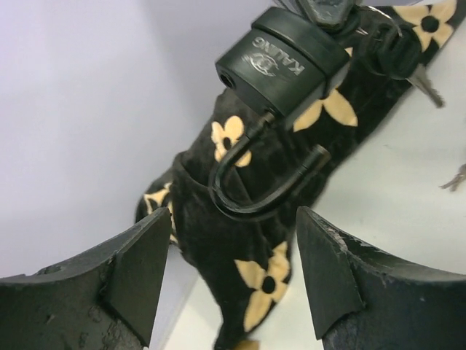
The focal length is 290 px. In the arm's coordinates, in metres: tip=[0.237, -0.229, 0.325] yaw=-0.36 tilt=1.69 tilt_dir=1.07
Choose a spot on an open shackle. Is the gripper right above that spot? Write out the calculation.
Open shackle: pixel (279, 193)
Spot straight below the gripper: right of the image
Error right in the image: about 0.029 m (as if seen from straight overhead; perspective puts the point's pixel left of the landing spot)
Error up in the image: about -0.008 m
Image right, in the arm's axes = (cos(yaw), sin(yaw)) = (cos(-0.36), sin(-0.36)) = (0.936, -0.352)
Image up, in the arm's axes = (-sin(yaw), cos(yaw)) = (0.352, 0.936)
Move = error right * image right + error up * image up = 0.029 * (0.936, -0.352) + (-0.008) * (0.352, 0.936) = (0.024, -0.018) m
New position = tip + move = (0.237, -0.229) + (0.024, -0.018) = (0.261, -0.247) m
Length of the move = sqrt(0.024^2 + (-0.018)^2) = 0.030 m
Lined up (within 0.02 m)? 0.030 >= 0.02, so no
